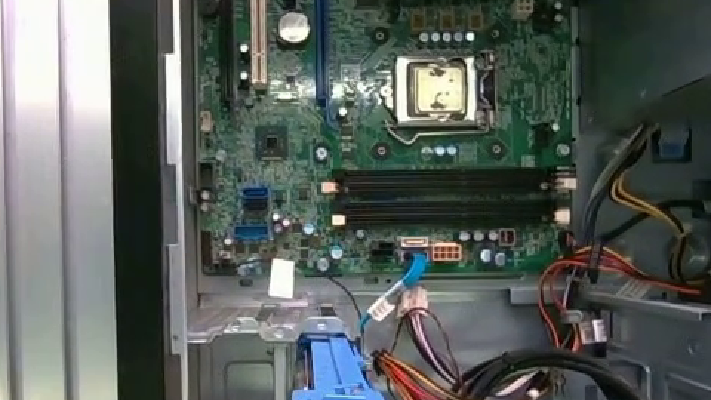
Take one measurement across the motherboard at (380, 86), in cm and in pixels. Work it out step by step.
Real size ≈ 24.6 cm
Opposite edges: (199, 86), (571, 86)
Apparent size = 571 - 199 = 372 px
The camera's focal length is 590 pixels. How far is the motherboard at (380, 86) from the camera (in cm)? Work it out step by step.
Distance = focal length · real size / apparent size = 590 · 24.6 / 372 = 39.0 cm
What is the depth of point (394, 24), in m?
0.385
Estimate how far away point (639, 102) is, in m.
0.322
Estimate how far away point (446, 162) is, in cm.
38.7
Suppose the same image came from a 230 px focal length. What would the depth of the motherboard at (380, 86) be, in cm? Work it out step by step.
Distance = focal length · real size / apparent size = 230 · 24.6 / 372 = 15.2 cm
